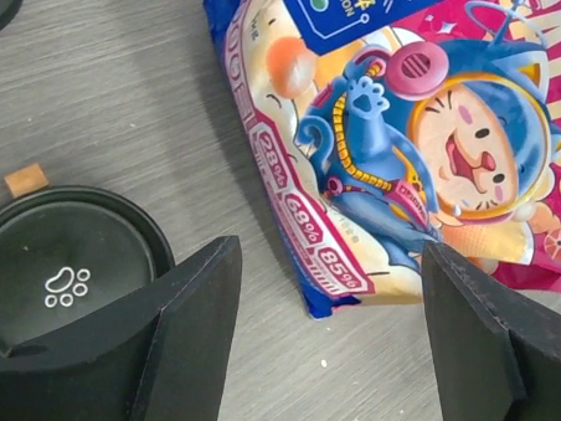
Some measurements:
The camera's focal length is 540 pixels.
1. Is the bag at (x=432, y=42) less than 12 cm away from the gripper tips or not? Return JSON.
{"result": false}
